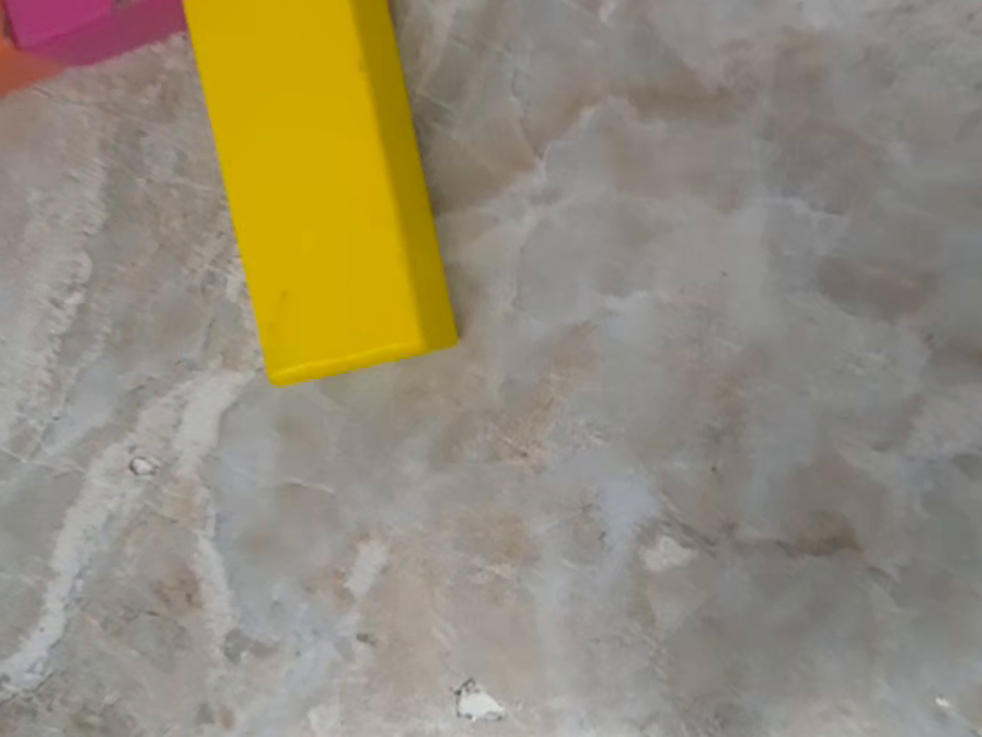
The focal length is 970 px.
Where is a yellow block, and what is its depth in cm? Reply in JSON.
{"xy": [290, 28], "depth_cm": 15.0}
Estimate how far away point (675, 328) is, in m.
0.157
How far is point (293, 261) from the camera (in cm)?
15.5
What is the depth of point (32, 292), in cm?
18.2
